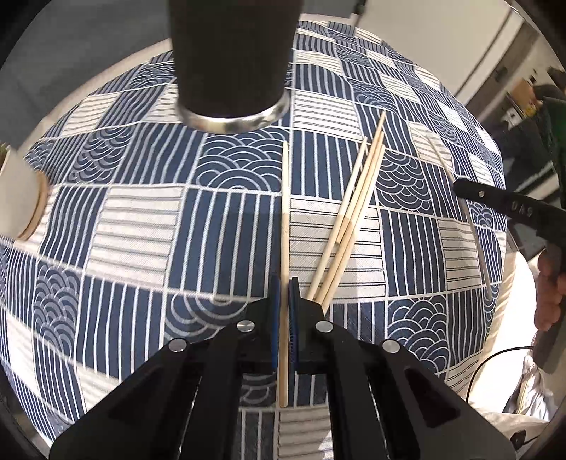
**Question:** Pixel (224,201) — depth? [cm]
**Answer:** 14.8cm

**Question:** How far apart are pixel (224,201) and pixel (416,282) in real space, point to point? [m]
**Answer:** 0.163m

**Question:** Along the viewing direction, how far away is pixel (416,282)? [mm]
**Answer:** 150mm

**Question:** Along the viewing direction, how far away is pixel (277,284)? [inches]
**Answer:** 4.5in

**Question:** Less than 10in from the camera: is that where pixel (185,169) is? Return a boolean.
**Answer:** true

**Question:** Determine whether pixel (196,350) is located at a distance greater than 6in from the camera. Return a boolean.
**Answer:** false

